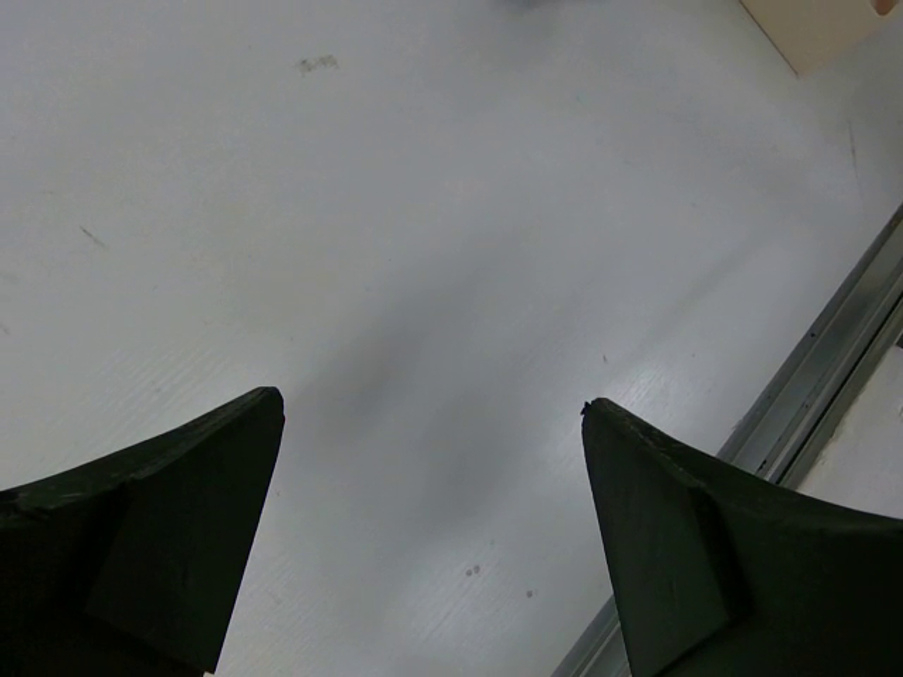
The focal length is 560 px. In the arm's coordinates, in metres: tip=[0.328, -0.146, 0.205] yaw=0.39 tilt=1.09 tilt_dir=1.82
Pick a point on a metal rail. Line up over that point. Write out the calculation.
Metal rail: at (792, 422)
Spot straight below the gripper: (361, 428)
Gap right in the image ≈ 0.328 m
Gap up in the image ≈ 0.009 m
Image right, in the arm's axes = (cos(yaw), sin(yaw)) = (cos(0.39), sin(0.39)) = (0.925, 0.380)
Image up, in the arm's axes = (-sin(yaw), cos(yaw)) = (-0.380, 0.925)
Move = gap right × image right + gap up × image up = 0.328 × (0.925, 0.380) + 0.009 × (-0.380, 0.925) = (0.300, 0.133) m
New position = tip + move = (0.328, -0.146) + (0.300, 0.133) = (0.628, -0.013) m
Length of the move = √(0.300² + 0.133²) = 0.328 m
Lined up already (within 0.02 m)? 0.328 ≥ 0.02, so no
